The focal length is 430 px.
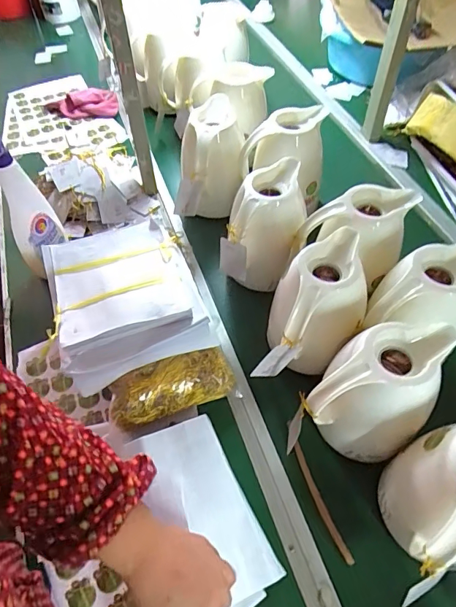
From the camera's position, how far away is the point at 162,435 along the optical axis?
62.5cm

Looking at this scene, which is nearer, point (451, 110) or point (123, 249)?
point (123, 249)

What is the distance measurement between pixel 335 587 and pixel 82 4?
136.0cm

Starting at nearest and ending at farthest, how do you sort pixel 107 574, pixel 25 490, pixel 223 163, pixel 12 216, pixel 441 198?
1. pixel 25 490
2. pixel 107 574
3. pixel 12 216
4. pixel 223 163
5. pixel 441 198

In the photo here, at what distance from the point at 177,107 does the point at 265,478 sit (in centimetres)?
85.0

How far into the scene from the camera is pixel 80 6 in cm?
109.6

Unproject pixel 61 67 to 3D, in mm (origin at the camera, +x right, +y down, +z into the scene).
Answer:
(-439, -621, 1128)

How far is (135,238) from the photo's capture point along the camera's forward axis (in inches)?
29.60

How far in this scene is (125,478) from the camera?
391 mm

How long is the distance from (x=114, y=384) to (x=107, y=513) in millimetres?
291

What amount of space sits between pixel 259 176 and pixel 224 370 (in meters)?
0.335

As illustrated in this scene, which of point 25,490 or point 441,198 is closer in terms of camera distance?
point 25,490

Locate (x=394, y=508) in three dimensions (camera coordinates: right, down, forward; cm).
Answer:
(22.1, 27.3, 57.1)

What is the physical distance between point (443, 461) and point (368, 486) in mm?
174

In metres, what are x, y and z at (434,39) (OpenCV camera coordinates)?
(0.530, -0.679, 1.103)

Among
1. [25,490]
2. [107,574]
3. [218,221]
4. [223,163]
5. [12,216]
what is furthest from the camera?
[218,221]

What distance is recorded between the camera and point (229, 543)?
575mm

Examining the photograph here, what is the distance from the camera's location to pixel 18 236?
74.2 cm

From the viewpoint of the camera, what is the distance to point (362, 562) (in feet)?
1.871

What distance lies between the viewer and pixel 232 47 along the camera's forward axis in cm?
108.2

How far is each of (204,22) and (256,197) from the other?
0.590 m

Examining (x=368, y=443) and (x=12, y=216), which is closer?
(x=368, y=443)

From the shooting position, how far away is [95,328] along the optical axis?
0.615 metres
